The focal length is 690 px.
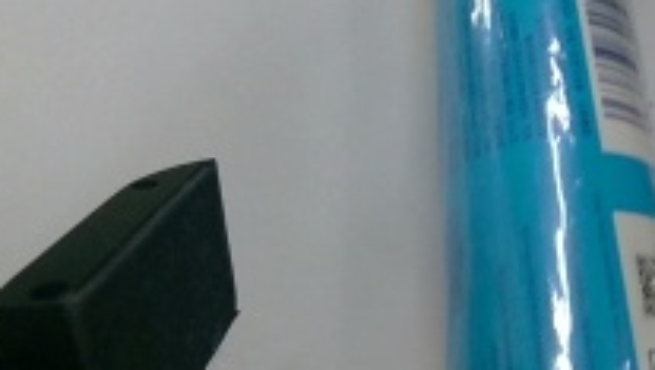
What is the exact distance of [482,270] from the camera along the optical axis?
0.159m

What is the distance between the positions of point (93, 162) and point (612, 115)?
0.165 meters

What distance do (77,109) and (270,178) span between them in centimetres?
7.3

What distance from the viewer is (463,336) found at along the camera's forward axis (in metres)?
0.159

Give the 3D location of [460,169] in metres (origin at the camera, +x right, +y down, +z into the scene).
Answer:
(0.035, -0.004, 0.176)

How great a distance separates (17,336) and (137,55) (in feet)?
0.646

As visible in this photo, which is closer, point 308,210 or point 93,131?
point 308,210

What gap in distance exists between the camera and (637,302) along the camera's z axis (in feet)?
0.464

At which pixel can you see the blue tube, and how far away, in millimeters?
(561, 251), 149 millimeters

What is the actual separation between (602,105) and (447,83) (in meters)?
0.046

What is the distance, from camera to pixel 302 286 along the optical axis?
211 mm

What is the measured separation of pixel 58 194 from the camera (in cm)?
23.8

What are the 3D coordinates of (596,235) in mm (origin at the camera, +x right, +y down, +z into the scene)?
(61, 11, 148)

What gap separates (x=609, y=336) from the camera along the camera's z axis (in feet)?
0.453

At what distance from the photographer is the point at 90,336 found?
7.3 cm

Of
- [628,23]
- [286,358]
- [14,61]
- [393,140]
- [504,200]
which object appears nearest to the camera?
[504,200]

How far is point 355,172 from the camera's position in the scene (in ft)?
0.737

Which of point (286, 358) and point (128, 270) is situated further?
point (286, 358)
